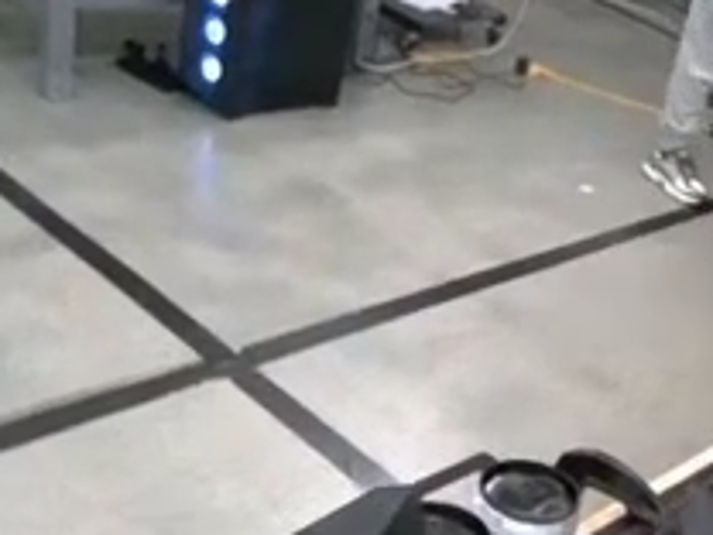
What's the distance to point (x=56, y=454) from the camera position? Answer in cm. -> 212.2 cm, roughly.
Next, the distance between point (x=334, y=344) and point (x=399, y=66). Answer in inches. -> ~71.5 in
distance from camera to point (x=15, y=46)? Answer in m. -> Point (x=15, y=46) sits about 3.840 m away.
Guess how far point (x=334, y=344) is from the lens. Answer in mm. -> Somewhere near 2517 mm.
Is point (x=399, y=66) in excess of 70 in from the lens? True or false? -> True
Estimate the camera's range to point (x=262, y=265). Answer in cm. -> Estimated at 279.8 cm.
